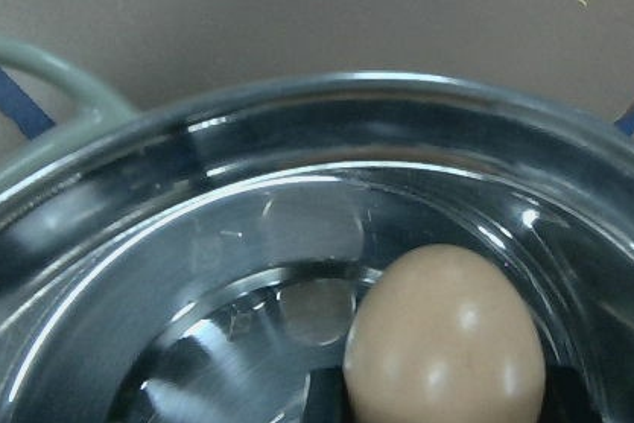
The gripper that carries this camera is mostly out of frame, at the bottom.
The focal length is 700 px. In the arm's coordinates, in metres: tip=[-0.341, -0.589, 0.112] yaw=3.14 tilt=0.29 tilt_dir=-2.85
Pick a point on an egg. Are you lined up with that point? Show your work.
Egg: pixel (446, 362)
Spot straight below the gripper: (441, 413)
Offset right in the picture ≈ -0.005 m
Offset up in the picture ≈ 0.017 m
Picture right, in the arm's axes = (cos(yaw), sin(yaw)) = (cos(3.14), sin(3.14)) = (-1.000, 0.002)
Picture up, in the arm's axes = (-sin(yaw), cos(yaw)) = (-0.002, -1.000)
Move = offset right * picture right + offset up * picture up = -0.005 * (-1.000, 0.002) + 0.017 * (-0.002, -1.000) = (0.005, -0.017) m
New position = tip + move = (-0.341, -0.589) + (0.005, -0.017) = (-0.336, -0.606) m
Distance to move = sqrt(0.005^2 + (-0.017)^2) = 0.018 m
Lined up (within 0.02 m)? 0.018 < 0.02, so yes
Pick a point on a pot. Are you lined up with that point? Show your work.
Pot: pixel (117, 314)
Spot straight below the gripper: (441, 413)
Offset right in the picture ≈ -0.074 m
Offset up in the picture ≈ 0.015 m
Picture right, in the arm's axes = (cos(yaw), sin(yaw)) = (cos(3.14), sin(3.14)) = (-1.000, 0.002)
Picture up, in the arm's axes = (-sin(yaw), cos(yaw)) = (-0.002, -1.000)
Move = offset right * picture right + offset up * picture up = -0.074 * (-1.000, 0.002) + 0.015 * (-0.002, -1.000) = (0.074, -0.015) m
New position = tip + move = (-0.341, -0.589) + (0.074, -0.015) = (-0.267, -0.604) m
Distance to move = sqrt(0.074^2 + (-0.015)^2) = 0.076 m
Lined up (within 0.02 m)? 0.076 >= 0.02, so no
